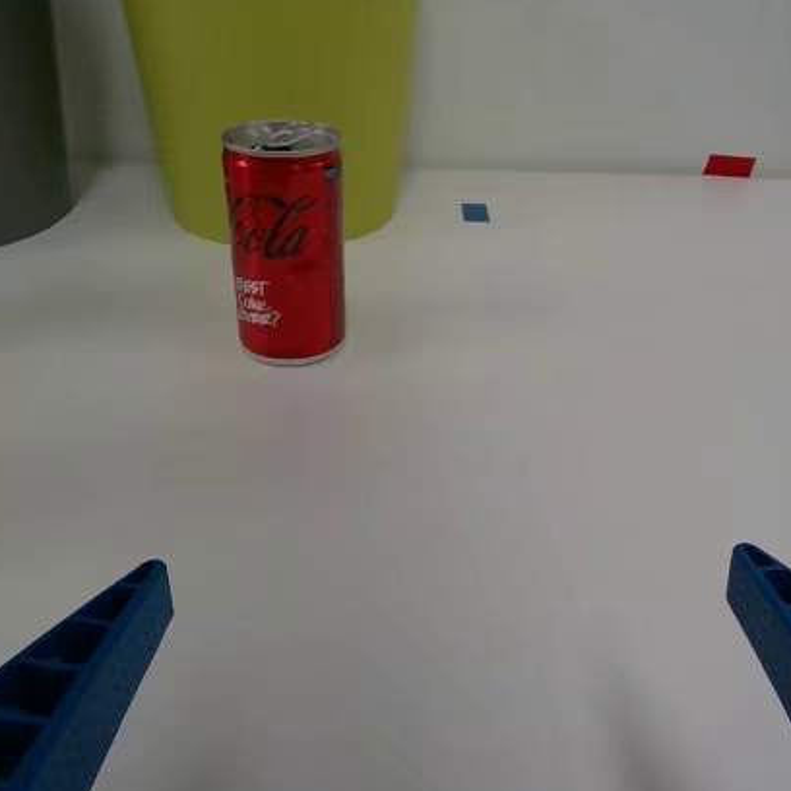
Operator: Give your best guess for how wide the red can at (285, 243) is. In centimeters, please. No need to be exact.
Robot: About 5 centimeters across.
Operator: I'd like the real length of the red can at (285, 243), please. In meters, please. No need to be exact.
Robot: close to 0.11 meters
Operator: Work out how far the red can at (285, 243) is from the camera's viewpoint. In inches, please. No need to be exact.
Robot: Depth: 13 inches.
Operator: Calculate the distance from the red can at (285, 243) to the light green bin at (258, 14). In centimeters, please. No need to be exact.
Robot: Just about 16 centimeters.
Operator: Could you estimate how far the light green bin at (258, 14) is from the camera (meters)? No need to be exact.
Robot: Close to 0.40 meters.
